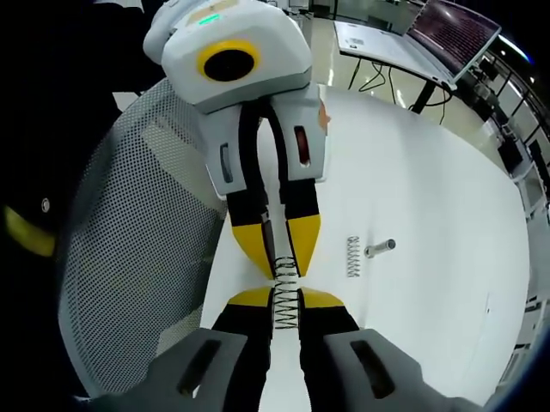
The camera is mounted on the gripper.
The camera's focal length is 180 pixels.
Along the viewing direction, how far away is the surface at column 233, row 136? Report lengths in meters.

Somewhere near 0.11 meters.

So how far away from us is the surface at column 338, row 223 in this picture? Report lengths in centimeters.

24 centimeters.

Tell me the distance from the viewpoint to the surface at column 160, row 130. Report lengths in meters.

0.15 meters or so.

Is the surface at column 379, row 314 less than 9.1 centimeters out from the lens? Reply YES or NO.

NO

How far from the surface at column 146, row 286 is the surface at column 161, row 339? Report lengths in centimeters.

My estimate is 9 centimeters.

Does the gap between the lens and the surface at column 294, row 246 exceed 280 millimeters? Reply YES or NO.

NO

